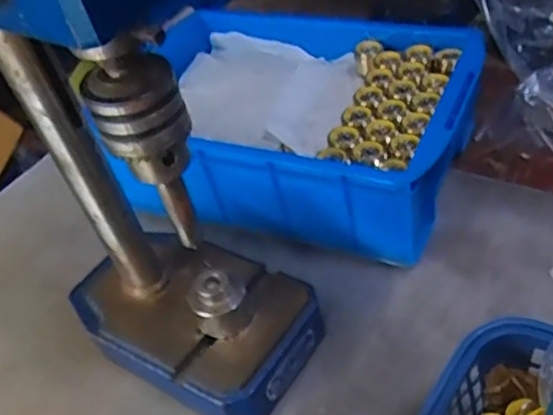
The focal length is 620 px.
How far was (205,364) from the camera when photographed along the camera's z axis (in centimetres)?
47.3

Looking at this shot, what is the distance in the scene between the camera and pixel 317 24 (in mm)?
696

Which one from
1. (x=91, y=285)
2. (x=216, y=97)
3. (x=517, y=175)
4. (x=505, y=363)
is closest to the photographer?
(x=505, y=363)

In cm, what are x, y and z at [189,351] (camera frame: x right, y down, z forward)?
(-6.6, 11.1, 48.4)

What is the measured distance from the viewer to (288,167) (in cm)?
53.6

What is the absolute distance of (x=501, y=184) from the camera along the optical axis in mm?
615

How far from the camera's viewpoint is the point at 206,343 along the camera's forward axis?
0.485 metres

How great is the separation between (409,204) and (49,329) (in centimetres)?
33.8

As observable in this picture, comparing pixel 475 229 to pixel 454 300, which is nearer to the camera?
pixel 454 300

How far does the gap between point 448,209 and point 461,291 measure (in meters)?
0.102

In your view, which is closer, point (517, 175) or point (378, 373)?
point (378, 373)

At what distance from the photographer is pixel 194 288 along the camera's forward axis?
0.472 m

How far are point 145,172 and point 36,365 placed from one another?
268 mm

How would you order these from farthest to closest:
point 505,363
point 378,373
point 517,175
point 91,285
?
point 517,175 > point 91,285 > point 378,373 > point 505,363

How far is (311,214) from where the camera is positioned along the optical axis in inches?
22.13

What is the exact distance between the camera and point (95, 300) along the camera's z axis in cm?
53.9

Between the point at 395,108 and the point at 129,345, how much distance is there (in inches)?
12.23

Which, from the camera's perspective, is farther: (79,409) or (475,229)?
(475,229)

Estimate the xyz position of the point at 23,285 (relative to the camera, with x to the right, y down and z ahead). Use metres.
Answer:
(-0.239, 0.077, 0.628)

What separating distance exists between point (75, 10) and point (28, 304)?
1.282ft

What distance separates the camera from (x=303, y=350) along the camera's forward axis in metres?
0.494

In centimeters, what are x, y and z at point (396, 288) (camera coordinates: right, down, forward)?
(10.7, 7.2, 54.1)

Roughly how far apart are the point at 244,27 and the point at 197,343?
0.393 m
